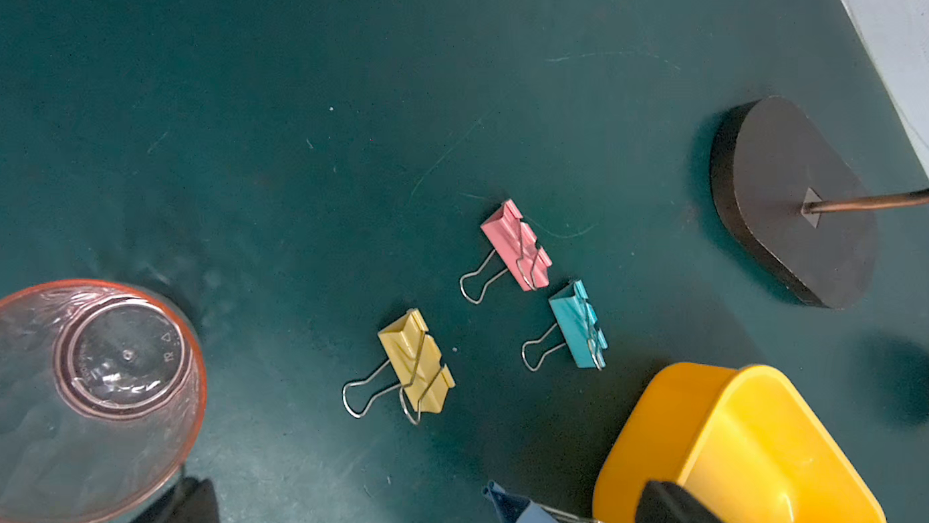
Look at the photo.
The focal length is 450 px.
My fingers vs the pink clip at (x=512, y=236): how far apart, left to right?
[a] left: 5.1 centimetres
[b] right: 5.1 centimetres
b
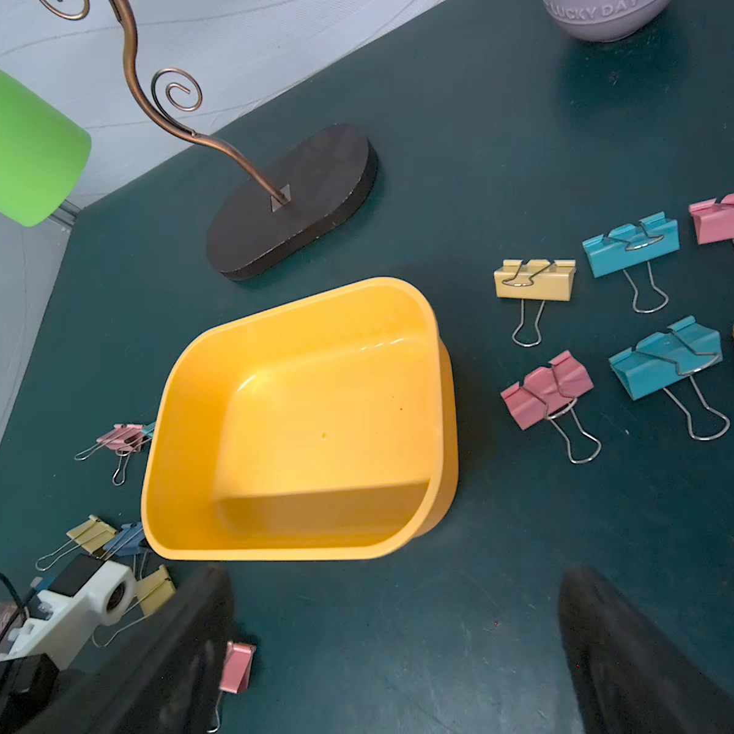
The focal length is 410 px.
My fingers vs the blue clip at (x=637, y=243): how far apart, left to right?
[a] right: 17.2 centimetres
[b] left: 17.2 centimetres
a
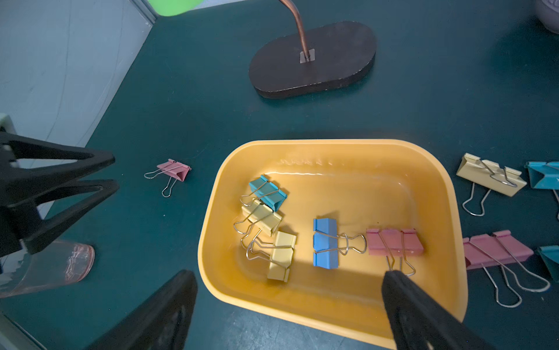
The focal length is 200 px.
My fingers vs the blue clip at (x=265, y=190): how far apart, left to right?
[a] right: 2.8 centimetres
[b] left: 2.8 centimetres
b
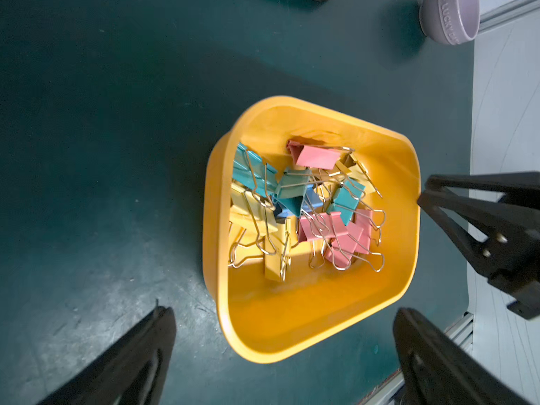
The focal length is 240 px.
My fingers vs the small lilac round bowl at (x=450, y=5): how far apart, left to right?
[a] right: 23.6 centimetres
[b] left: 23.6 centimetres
a
